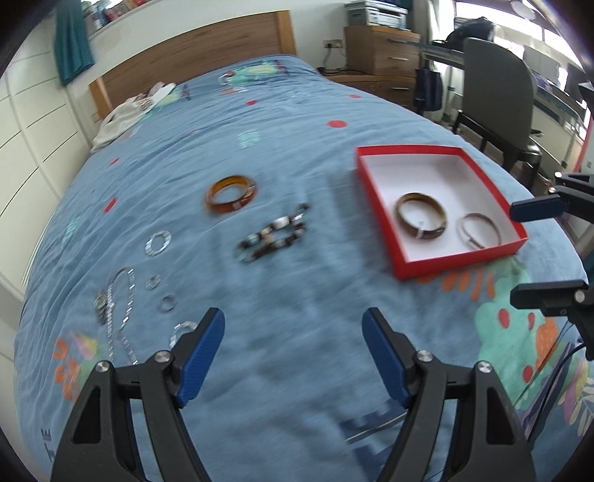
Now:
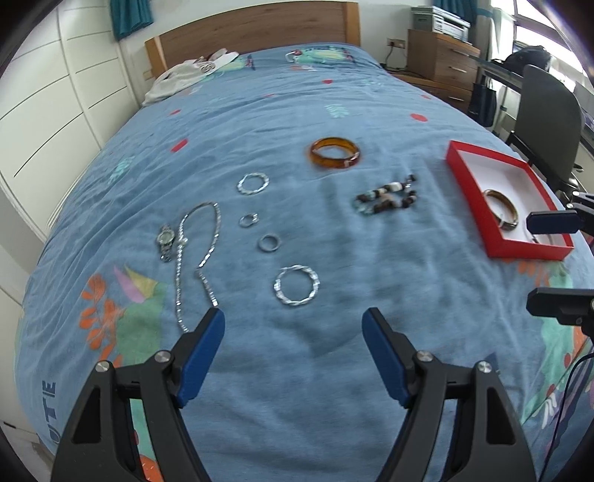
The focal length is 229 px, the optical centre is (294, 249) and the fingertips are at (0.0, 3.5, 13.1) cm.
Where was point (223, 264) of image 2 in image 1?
[136, 325]
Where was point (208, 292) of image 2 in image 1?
[127, 350]
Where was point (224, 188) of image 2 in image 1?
[138, 251]
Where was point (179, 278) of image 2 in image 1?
[111, 338]
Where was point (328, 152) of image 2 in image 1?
[224, 195]
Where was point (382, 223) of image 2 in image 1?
[262, 268]
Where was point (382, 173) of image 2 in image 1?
[271, 208]
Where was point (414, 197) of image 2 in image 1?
[299, 231]
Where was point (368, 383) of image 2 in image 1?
[246, 427]
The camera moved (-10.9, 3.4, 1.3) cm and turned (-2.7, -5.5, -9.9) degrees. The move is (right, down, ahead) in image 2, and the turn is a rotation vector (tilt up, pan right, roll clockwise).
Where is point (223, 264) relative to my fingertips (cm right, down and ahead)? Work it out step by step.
Same point in image 1: (136, 325)
Lens distortion: too large to triangulate
Estimated depth ≈ 22.8 cm
Right of the camera ≈ -7.3 cm
Down from the camera ≈ 1.5 cm
From the fingertips = (right, down, depth) − fingertips = (-7.3, 1.5, 22.8) − (0.0, 3.5, 13.1) = (-7.3, -2.0, 9.7) cm
Would the fingertips close on that exact spot? no
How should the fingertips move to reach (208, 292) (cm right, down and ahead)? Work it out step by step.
Same point in image 1: (127, 350)
Lens distortion: too large to triangulate
Estimated depth ≈ 21.1 cm
Right of the camera ≈ -8.5 cm
Down from the camera ≈ 4.2 cm
From the fingertips = (right, down, depth) − fingertips = (-8.5, 4.2, 21.1) − (0.0, 3.5, 13.1) = (-8.5, 0.7, 8.0) cm
Would the fingertips close on that exact spot? no
